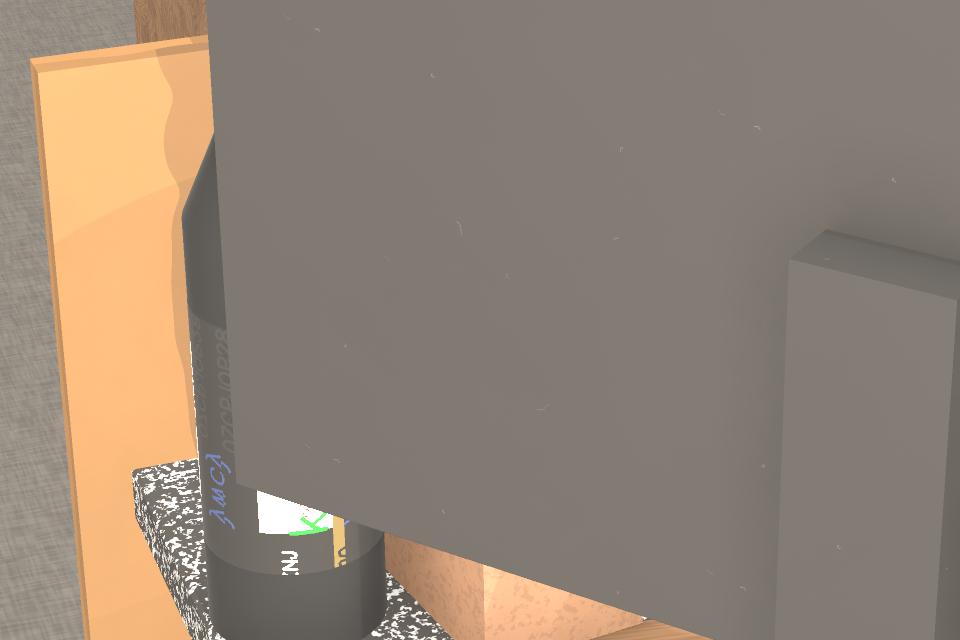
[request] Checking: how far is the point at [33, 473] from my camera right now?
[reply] That's 280.0 cm.
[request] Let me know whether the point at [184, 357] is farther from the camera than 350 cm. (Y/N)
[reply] N
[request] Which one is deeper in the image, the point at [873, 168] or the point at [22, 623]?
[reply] I think the point at [22, 623].
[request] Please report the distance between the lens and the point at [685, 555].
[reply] Roughly 94.5 cm from the viewpoint.
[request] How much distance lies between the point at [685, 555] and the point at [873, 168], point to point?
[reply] Best guess: 16.9 cm.
